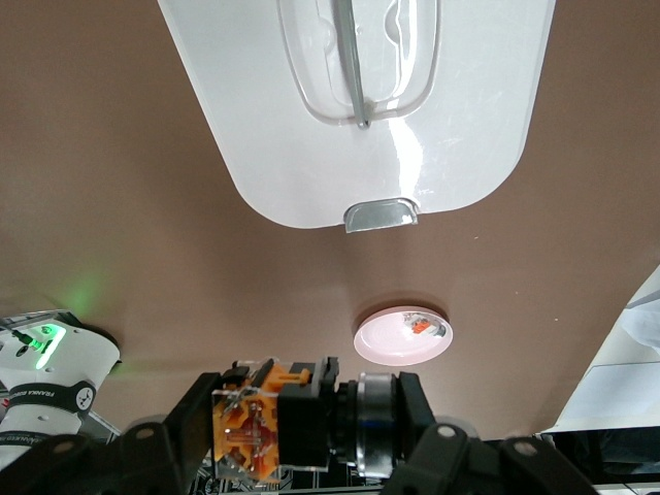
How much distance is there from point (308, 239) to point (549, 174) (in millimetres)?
328

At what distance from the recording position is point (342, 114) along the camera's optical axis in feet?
0.954

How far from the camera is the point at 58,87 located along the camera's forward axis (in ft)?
1.377

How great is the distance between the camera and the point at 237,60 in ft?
0.859

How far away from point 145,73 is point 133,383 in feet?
2.365

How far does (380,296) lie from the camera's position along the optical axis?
2.218 feet

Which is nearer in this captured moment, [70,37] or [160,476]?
[160,476]

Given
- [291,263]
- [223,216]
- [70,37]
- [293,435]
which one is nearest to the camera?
[293,435]

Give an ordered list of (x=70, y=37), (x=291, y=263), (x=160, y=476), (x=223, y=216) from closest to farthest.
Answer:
(x=160, y=476), (x=70, y=37), (x=223, y=216), (x=291, y=263)

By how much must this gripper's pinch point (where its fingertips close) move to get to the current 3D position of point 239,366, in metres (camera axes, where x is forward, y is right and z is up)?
(0.002, -0.028, 0.015)

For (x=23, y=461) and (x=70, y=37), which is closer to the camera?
(x=23, y=461)

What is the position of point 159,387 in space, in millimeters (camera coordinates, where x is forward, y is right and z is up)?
(901, -394, -307)

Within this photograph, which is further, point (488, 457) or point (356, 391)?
point (356, 391)

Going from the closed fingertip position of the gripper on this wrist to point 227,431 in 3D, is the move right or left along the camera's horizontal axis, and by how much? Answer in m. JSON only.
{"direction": "left", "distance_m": 0.028}

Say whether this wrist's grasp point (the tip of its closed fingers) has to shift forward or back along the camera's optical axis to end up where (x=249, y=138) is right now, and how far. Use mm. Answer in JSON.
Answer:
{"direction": "forward", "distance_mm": 138}

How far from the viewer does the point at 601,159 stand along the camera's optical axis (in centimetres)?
48.8

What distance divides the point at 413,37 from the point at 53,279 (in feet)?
2.150

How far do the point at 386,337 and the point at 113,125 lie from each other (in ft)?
1.783

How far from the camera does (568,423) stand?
109.7 cm

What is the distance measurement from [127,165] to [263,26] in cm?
31.9

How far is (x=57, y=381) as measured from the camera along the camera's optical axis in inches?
26.97

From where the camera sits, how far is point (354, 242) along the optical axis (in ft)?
1.920

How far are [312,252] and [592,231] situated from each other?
16.00 inches

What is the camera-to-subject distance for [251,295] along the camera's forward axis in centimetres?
67.0

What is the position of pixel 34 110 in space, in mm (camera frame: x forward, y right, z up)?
(437, -330, 156)

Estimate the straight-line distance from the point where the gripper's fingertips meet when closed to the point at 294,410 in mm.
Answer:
27

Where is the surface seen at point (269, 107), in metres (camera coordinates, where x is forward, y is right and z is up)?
(0.285, -0.045, 0.103)
